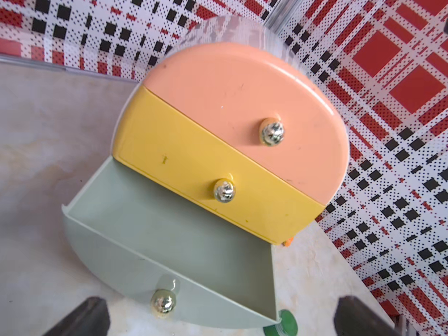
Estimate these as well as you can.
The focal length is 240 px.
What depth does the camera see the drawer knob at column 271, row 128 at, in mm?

201 mm

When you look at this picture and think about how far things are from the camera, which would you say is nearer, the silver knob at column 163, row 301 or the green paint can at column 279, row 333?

The silver knob

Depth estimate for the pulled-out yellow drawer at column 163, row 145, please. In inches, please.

9.0 in

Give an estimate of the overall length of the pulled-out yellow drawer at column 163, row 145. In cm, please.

22.1 cm

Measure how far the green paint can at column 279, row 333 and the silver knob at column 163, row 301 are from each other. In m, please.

0.190 m

